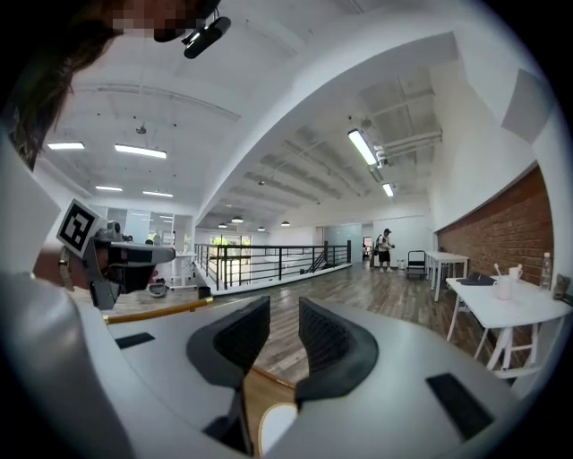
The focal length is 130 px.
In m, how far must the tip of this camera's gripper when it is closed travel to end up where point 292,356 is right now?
1.368

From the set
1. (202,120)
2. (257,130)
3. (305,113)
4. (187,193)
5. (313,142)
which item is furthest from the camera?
(187,193)

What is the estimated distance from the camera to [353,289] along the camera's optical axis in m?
2.750

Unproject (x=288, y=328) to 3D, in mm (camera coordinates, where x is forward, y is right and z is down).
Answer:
(1430, 67, 1159)

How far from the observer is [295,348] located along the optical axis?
1.075m

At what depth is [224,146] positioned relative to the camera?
2.666 meters

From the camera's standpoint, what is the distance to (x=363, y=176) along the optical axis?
4.128 m

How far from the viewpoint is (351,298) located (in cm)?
226.2

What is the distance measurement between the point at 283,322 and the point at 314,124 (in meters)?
3.506

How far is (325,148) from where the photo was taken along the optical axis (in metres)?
2.991

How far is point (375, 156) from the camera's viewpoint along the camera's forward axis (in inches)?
89.93

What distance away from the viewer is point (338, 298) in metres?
2.276

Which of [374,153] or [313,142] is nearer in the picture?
[374,153]

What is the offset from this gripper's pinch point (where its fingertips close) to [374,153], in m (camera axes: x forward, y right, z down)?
(2.188, 1.944, -1.725)

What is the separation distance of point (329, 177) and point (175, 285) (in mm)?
5655

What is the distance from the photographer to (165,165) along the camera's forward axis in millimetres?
3448

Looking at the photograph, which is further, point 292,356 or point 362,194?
point 362,194

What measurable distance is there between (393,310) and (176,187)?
8056mm

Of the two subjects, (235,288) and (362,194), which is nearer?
(235,288)

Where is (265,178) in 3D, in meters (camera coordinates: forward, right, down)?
(4.930, -0.682, -2.060)

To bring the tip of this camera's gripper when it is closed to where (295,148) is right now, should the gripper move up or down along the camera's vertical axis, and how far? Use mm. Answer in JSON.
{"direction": "up", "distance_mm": 2114}

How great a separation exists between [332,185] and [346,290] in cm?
423.7

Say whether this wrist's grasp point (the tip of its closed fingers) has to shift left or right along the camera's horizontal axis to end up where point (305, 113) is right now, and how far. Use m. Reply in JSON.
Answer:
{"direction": "right", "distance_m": 0.199}

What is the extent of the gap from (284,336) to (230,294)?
1.517 metres

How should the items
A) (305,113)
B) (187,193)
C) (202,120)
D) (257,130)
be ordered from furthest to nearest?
1. (187,193)
2. (202,120)
3. (257,130)
4. (305,113)

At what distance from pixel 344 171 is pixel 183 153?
198.53 inches

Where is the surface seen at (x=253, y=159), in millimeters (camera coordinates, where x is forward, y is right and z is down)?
(1612, -384, -960)
